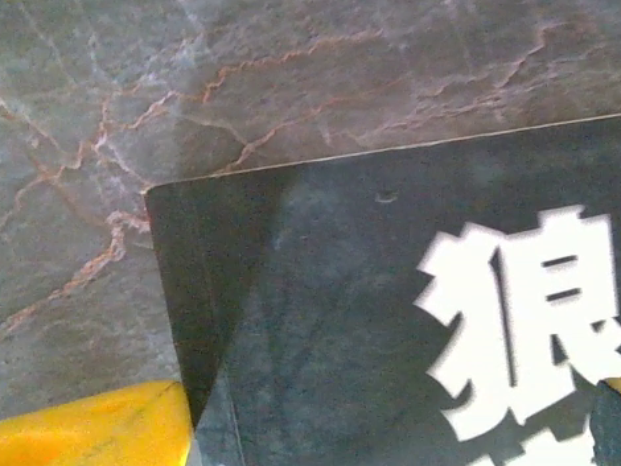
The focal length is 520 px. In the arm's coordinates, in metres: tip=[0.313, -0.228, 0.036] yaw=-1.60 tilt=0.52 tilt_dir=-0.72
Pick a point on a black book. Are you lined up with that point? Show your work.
Black book: at (403, 320)
Where the gripper would land: (370, 387)
Gap right in the picture ≈ 0.007 m
Gap up in the picture ≈ 0.013 m
Picture right, in the arm's axes = (cos(yaw), sin(yaw)) = (cos(-1.60), sin(-1.60)) = (-0.029, -1.000)
Picture up, in the arm's axes = (-sin(yaw), cos(yaw)) = (1.000, -0.029)
Move = gap right × picture right + gap up × picture up = 0.007 × (-0.029, -1.000) + 0.013 × (1.000, -0.029) = (0.013, -0.007) m
Target = tip + move = (0.313, -0.228) + (0.013, -0.007) = (0.326, -0.235) m
Distance to move = √(0.013² + (-0.007)²) = 0.015 m
Lined up (within 0.02 m)? 0.015 < 0.02, so yes
